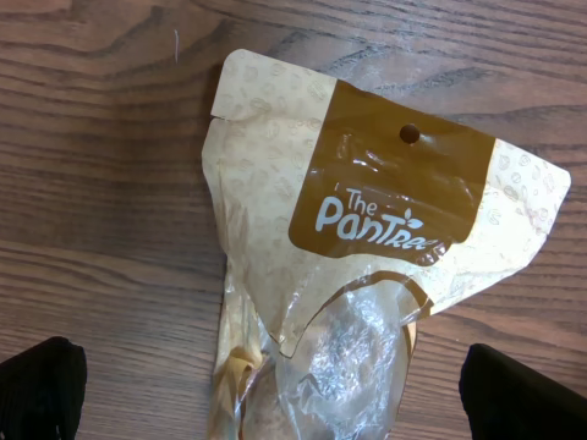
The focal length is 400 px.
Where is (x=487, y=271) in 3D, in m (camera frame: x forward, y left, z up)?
(0.175, -0.083, -0.022)

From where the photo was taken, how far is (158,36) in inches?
6.80

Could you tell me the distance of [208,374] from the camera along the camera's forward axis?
0.746 feet

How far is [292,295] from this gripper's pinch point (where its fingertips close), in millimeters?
64

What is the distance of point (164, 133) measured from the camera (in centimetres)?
18.5

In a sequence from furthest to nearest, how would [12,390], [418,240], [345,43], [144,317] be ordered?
[144,317]
[345,43]
[418,240]
[12,390]

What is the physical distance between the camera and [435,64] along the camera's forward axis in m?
0.184

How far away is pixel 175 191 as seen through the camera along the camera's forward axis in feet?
0.637

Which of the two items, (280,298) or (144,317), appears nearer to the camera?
(280,298)

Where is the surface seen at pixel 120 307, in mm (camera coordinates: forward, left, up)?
(211, 95, -48)

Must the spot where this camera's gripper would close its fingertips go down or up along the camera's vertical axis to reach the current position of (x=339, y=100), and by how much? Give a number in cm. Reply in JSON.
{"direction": "up", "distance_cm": 7.9}

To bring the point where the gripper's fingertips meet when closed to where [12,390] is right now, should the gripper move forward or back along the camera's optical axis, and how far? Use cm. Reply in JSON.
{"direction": "back", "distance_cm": 2.5}

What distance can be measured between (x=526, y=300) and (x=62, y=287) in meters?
0.252

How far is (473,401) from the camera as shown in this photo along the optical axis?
0.093 meters

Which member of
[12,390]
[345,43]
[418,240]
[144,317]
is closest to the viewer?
[12,390]

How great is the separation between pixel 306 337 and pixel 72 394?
9.7 centimetres

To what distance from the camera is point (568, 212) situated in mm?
209

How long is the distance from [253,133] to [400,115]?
0.187 ft

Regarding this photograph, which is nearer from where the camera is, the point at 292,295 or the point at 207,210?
the point at 292,295

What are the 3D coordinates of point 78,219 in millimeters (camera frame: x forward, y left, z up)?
(195, 109, 0)

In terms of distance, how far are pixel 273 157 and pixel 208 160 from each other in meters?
0.028

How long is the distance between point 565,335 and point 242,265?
0.193 m

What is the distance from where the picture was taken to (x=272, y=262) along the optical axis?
15.5cm

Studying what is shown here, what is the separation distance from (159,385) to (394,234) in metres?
0.167

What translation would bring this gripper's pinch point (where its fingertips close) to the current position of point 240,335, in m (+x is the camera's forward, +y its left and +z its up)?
(0.126, 0.023, -0.031)

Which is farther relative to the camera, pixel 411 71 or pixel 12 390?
pixel 411 71

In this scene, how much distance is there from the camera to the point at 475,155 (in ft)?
0.521
